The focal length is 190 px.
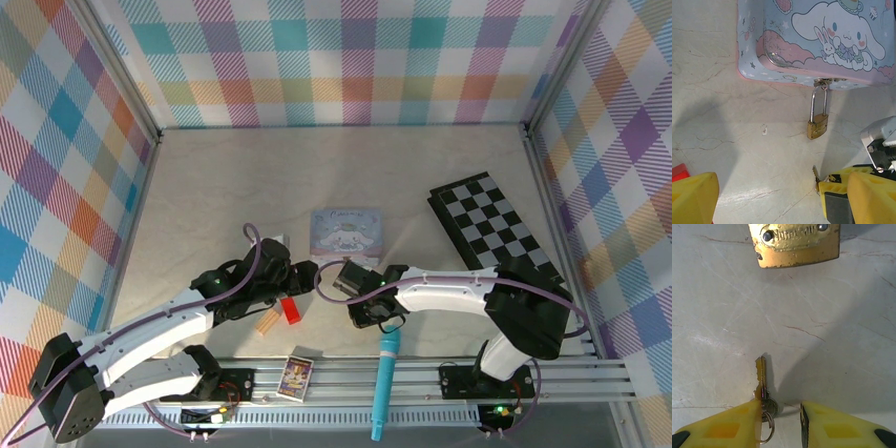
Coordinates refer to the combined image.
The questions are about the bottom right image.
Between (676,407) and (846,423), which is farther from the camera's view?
(676,407)

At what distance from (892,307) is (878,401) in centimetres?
4.3

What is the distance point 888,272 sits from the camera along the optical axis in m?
0.08

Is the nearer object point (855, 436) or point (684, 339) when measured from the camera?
point (855, 436)

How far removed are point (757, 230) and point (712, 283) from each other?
0.112ft

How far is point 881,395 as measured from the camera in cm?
8.9

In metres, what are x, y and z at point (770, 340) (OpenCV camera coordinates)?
(-0.006, 0.002, 0.088)

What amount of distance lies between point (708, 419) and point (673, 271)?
0.215 ft

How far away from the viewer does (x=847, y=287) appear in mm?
79

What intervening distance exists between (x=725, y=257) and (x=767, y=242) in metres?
0.03

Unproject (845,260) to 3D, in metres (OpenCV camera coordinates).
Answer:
(0.024, -0.030, 0.077)

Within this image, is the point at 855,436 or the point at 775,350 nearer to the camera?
the point at 855,436

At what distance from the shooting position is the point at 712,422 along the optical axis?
68 millimetres

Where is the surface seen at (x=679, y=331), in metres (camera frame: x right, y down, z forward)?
(-0.051, -0.002, 0.091)

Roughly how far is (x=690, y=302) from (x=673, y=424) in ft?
0.24

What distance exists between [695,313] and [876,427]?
8.7 cm

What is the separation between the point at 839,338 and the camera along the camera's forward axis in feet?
0.28

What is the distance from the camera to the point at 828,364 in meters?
0.09

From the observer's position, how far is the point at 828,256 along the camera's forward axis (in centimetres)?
6.7

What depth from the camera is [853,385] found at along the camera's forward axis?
89 mm

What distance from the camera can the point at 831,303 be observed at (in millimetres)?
81
